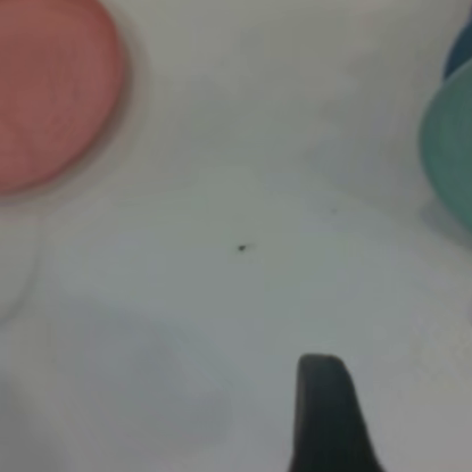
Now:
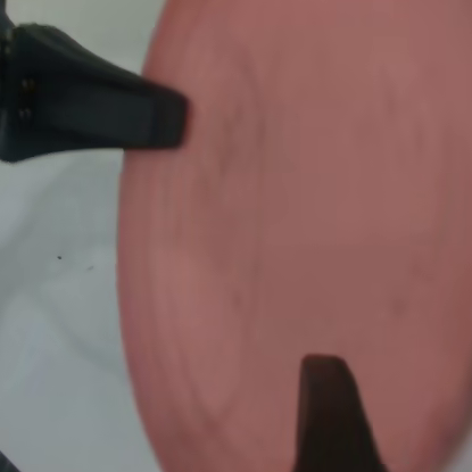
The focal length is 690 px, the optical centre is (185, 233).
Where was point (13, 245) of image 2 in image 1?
out of view
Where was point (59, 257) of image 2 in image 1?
out of view
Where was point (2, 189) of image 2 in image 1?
out of view
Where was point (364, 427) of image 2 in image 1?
on the gripper
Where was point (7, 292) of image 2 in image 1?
out of view
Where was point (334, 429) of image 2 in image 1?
on the gripper
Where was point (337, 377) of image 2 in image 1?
on the gripper
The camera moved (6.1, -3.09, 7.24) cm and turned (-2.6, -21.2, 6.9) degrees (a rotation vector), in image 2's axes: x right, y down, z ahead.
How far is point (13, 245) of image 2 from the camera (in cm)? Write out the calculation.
In image 1: out of view, so can't triangulate
Depth ~ 55.9 cm
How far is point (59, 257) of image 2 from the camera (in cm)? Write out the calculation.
In image 1: out of view, so can't triangulate
Depth ~ 52.1 cm
